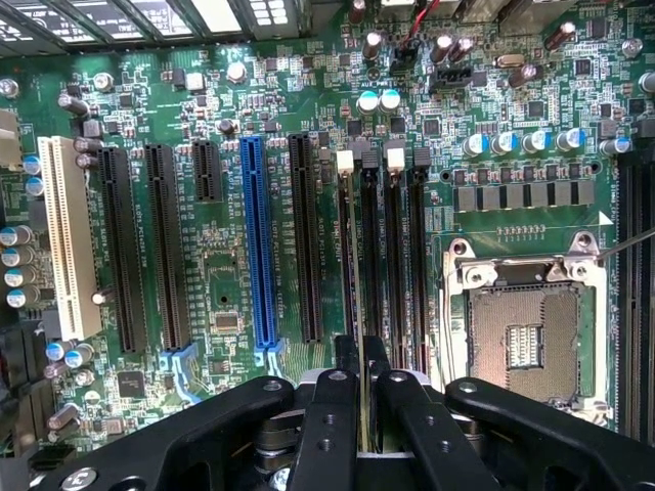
I need the actual distance from the white latch @ (x=345, y=161) to the processor socket @ (x=522, y=327), not the on-screen one. I need it in cm. Tell me briefly.

~11.0 centimeters

Who's closer to the camera, the white latch @ (x=345, y=161) or the surface at (x=530, y=454)? Answer in a sentence.

The surface at (x=530, y=454) is closest.

Length of the straight line joining the surface at (x=621, y=256) and the surface at (x=203, y=247), in cm? Answer in a sentence.

They're about 18.8 centimeters apart.

Tell me how far into the scene the surface at (x=203, y=247) sits, measured from the camera. I need it in cm. Tell me briefly.

Close to 18.2 centimeters.

